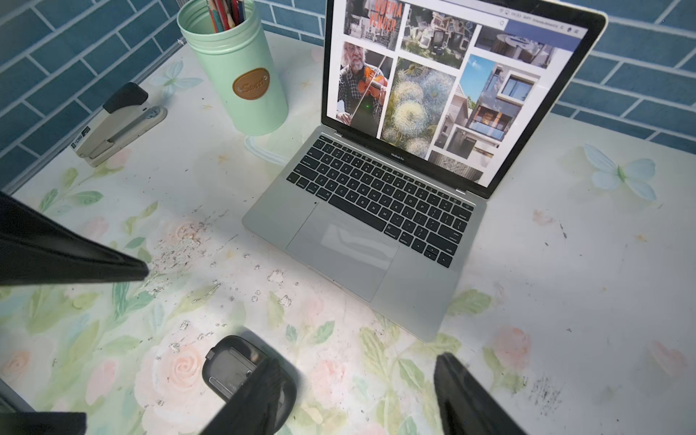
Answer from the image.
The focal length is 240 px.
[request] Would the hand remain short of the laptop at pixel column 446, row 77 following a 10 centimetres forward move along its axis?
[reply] Yes.
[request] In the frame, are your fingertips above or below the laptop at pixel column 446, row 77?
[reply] In the frame, the fingertips are below the laptop at pixel column 446, row 77.
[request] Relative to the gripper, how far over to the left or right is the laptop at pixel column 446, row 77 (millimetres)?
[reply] Probably 117 millimetres right.
